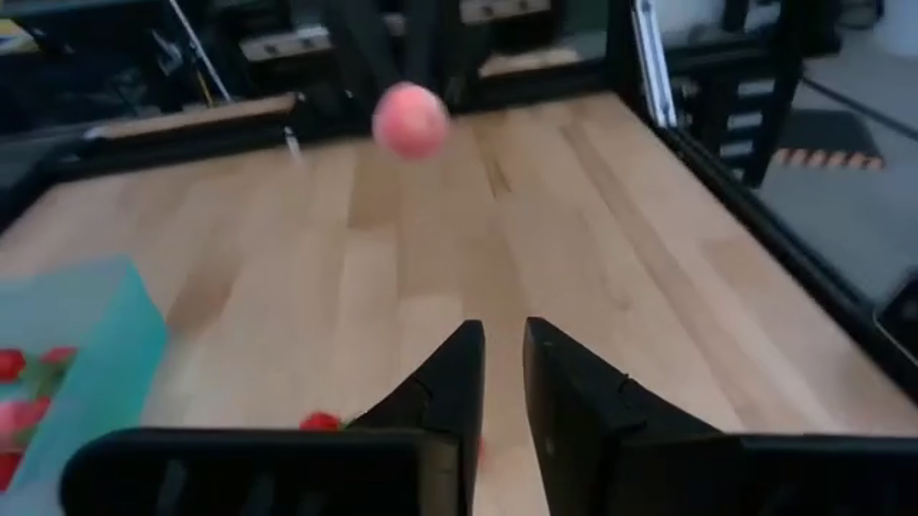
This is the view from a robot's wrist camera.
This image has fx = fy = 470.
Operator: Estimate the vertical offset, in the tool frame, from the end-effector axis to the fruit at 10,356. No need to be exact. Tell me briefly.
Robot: It's 12 cm down.
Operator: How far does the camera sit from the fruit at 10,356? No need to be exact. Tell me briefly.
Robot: Its depth is about 34 cm.
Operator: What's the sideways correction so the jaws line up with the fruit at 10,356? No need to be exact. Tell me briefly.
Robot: That's 34 cm left.
